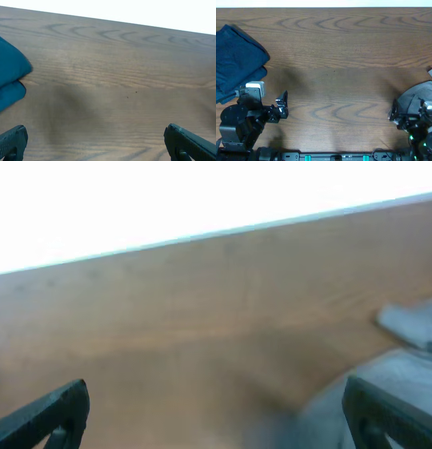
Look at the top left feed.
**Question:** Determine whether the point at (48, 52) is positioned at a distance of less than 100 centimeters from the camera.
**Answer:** yes

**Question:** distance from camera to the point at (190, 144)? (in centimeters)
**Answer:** 7.5 centimeters

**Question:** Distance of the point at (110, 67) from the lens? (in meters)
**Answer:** 0.494 meters

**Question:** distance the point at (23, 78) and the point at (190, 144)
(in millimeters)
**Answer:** 416 millimeters

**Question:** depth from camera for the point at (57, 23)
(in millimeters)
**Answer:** 544 millimeters

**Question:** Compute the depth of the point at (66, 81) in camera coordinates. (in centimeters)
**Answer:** 41.9 centimeters

